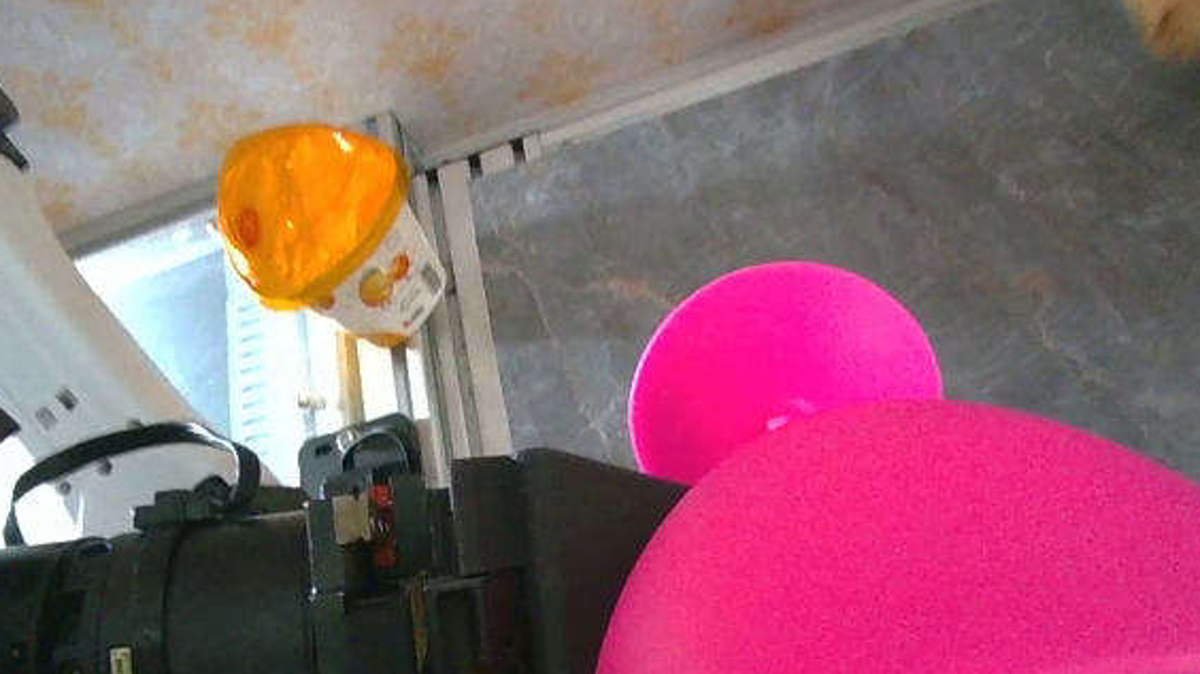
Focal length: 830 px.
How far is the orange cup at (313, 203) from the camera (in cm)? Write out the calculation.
True size ≈ 11.3 cm
Edges: (286, 126), (361, 338)
Size in the image = √((361 − 286)² + (338 − 126)²) = 225 px
Depth = focal length × true size ÷ size in the image = 830 × 11.3 ÷ 225 = 41.7 cm
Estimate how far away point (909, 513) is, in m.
0.071
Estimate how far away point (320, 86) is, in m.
0.510
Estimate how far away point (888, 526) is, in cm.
7.1
